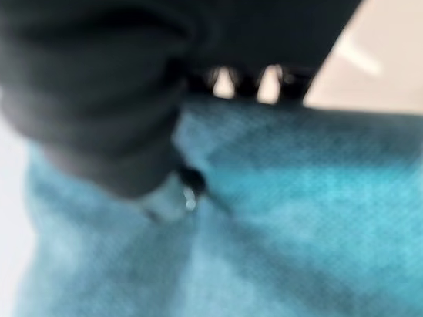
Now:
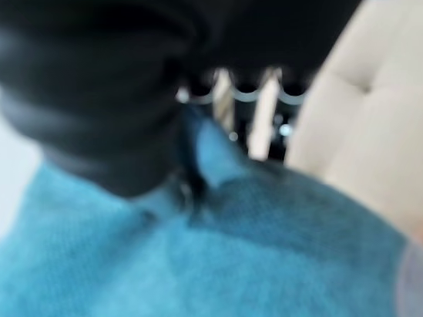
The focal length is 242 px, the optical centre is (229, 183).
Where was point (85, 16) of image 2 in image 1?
on the gripper
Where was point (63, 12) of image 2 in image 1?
on the gripper
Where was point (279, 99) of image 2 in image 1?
on the gripper
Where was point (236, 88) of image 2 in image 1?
on the gripper
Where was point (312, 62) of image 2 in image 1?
on the gripper
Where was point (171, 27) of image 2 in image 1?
on the gripper
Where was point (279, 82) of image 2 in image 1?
on the gripper
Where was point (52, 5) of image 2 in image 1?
on the gripper
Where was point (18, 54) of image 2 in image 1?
on the gripper
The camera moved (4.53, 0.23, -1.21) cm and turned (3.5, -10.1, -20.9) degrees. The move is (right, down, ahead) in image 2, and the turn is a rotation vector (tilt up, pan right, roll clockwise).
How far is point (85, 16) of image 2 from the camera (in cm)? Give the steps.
In image 1: it moves with the camera, so can't triangulate
Depth: about 3.8 cm
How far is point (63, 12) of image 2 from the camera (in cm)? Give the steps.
In image 1: it moves with the camera, so can't triangulate
Depth: about 3.6 cm
